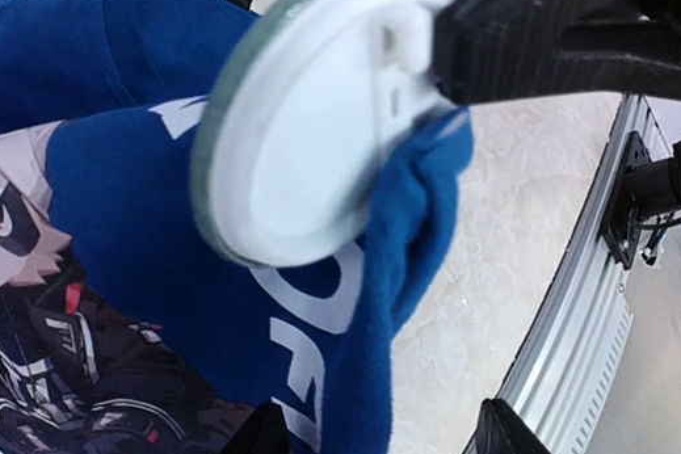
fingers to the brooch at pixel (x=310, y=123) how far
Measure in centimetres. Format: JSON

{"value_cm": 7.8}

